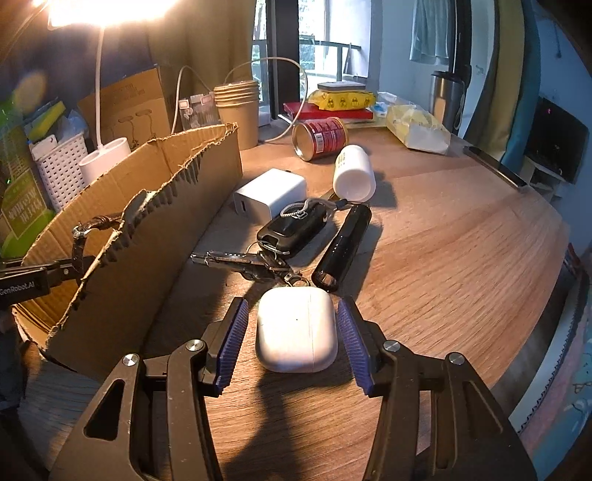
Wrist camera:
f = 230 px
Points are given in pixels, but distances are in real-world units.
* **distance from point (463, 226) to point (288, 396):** 23.4 cm
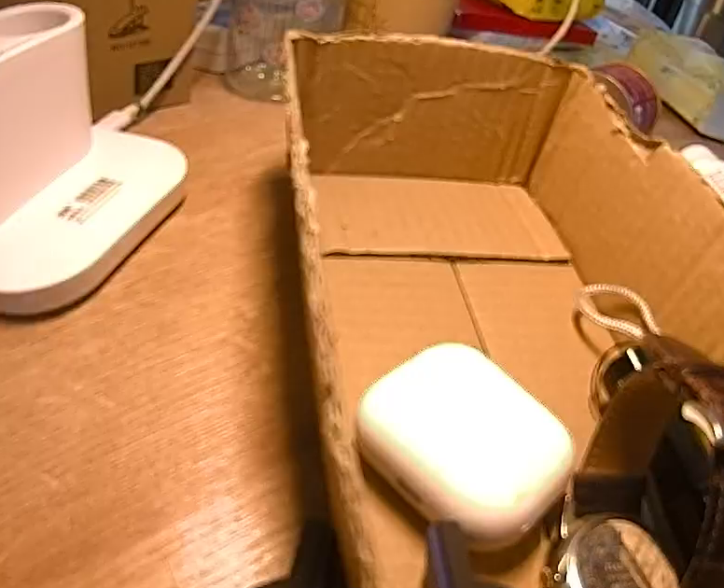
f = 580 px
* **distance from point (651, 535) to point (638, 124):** 26.3 cm
